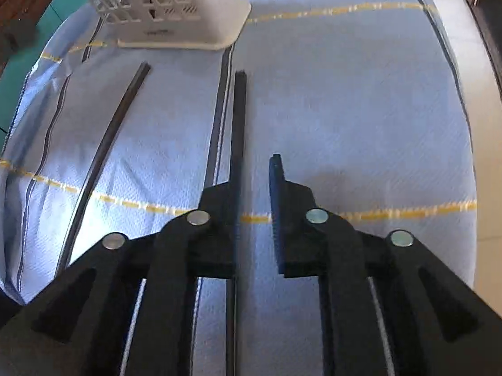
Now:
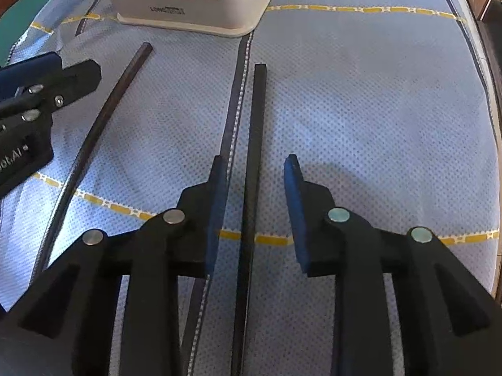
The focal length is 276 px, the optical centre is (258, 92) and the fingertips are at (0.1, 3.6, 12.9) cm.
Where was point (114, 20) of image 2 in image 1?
[116, 46]
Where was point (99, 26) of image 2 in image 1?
[103, 51]
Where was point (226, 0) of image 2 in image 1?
[205, 19]
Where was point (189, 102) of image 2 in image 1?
[183, 111]
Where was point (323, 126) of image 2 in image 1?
[298, 120]
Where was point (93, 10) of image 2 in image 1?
[95, 38]
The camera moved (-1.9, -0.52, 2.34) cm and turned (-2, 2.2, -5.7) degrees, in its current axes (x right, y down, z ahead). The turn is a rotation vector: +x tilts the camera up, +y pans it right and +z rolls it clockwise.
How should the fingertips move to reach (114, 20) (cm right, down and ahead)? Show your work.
In image 1: (116, 46)
Lens distortion: too large to triangulate
Depth by eye ≈ 21.6 cm
Right of the camera ≈ -12.8 cm
Down from the camera ≈ -6.4 cm
Offset = (right, down, depth) − fingertips = (-12.8, -6.4, 21.6) − (0.1, 3.6, 12.9) = (-12.9, -10.0, 8.7) cm
Between the fingers? no
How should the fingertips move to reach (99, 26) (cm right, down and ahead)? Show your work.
In image 1: (103, 51)
Lens distortion: too large to triangulate
Depth by eye ≈ 21.5 cm
Right of the camera ≈ -14.4 cm
Down from the camera ≈ -6.0 cm
Offset = (right, down, depth) − fingertips = (-14.4, -6.0, 21.5) − (0.1, 3.6, 12.9) = (-14.5, -9.6, 8.6) cm
Between the fingers? no
